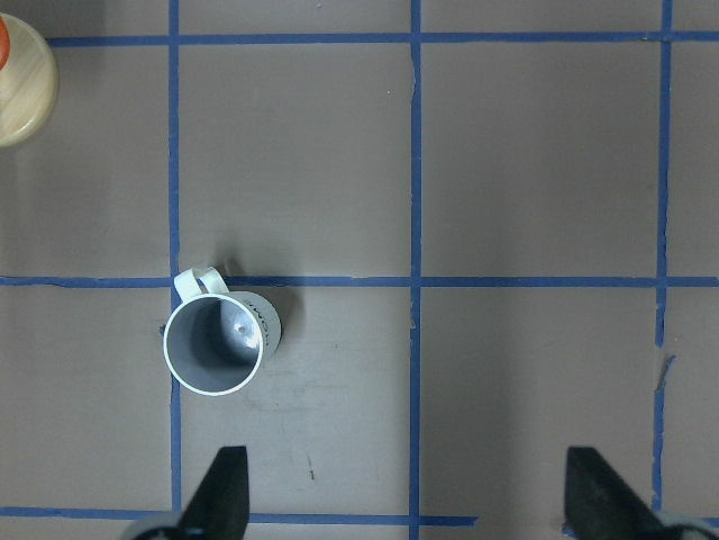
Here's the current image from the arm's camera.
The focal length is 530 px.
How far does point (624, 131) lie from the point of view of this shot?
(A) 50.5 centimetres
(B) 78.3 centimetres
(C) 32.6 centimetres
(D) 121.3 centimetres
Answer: A
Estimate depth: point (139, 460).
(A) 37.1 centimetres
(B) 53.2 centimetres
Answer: B
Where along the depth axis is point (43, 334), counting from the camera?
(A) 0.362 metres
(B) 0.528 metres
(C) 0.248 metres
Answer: B
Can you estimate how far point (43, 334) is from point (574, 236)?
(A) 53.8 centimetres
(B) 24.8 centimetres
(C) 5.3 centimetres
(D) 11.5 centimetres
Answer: A
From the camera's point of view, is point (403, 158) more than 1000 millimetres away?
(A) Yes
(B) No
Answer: B
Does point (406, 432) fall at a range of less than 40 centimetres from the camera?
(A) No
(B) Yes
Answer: A
